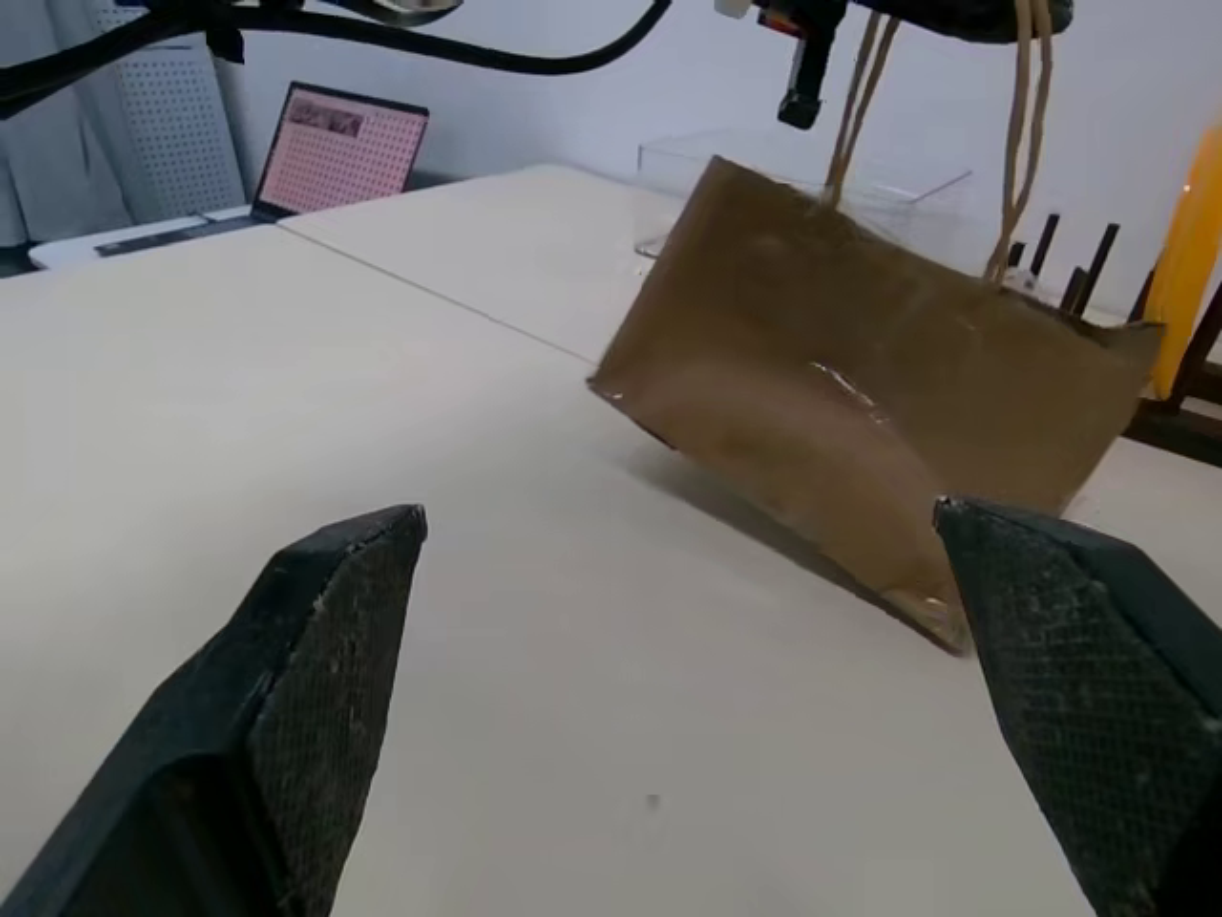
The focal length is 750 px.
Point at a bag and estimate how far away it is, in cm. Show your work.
Location: (858, 411)
Edges: (653, 266), (1072, 495)
Span in the image = sqrt((1072 - 653)^2 + (495 - 266)^2) = 477 px
True span: about 18.6 cm
Depth = focal length * true span / span in the image = 750 * 18.6 / 477 = 29.2 cm
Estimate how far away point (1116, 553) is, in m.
0.073
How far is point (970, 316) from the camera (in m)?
0.282
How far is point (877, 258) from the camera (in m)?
0.288
